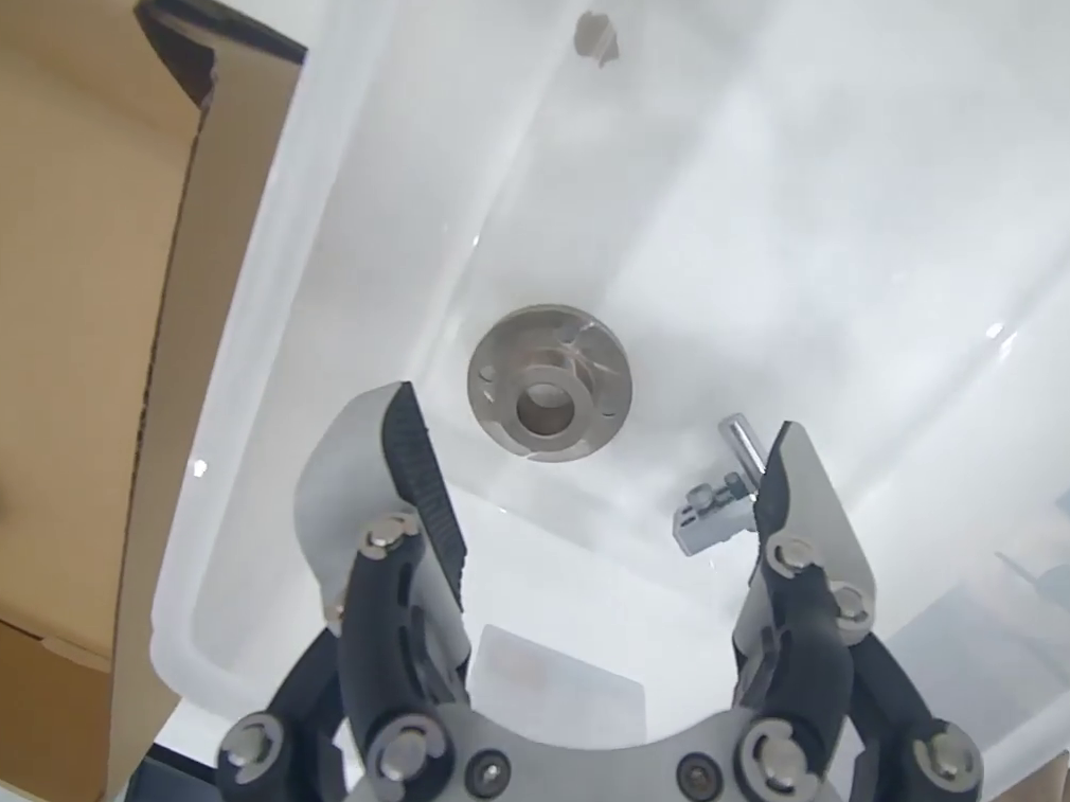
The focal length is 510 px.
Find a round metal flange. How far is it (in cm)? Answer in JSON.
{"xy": [546, 384], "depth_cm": 16.4}
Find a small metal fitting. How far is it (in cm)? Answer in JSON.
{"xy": [709, 506], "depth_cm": 18.7}
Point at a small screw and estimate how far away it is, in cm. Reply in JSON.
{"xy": [596, 37], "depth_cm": 13.4}
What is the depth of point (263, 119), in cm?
10.3
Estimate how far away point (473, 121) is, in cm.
14.3
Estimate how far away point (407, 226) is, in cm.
15.5
